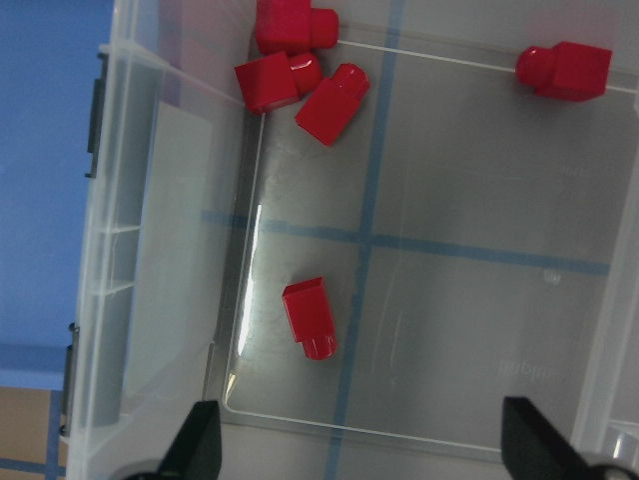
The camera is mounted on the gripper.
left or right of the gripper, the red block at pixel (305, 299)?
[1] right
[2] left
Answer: 2
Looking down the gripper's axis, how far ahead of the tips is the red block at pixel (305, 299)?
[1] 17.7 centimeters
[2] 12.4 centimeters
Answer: 1
